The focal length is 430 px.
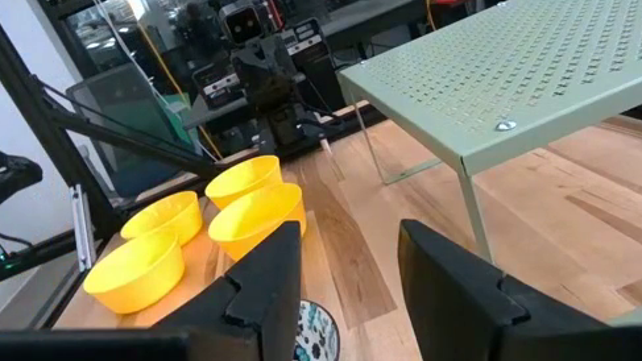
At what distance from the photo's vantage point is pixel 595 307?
0.923 feet

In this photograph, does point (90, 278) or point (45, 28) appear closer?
point (90, 278)

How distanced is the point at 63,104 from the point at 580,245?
2.436 ft

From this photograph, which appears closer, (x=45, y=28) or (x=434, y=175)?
(x=434, y=175)

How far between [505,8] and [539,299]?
461mm

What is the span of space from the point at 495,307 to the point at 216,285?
4.3 centimetres

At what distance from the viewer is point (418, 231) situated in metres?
0.097

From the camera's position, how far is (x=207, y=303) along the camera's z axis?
0.210ft

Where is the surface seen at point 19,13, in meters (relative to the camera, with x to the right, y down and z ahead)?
(-1.882, -1.037, 2.563)

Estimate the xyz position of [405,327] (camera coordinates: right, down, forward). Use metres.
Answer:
(0.063, 0.110, 0.325)

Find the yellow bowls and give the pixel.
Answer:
(256, 219)

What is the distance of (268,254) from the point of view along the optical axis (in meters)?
0.083

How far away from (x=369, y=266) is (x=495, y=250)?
11.1cm

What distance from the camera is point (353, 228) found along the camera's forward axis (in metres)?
0.479

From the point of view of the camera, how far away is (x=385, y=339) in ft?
1.055

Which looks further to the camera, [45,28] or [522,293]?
[45,28]

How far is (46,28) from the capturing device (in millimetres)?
2698

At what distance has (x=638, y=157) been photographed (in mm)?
400
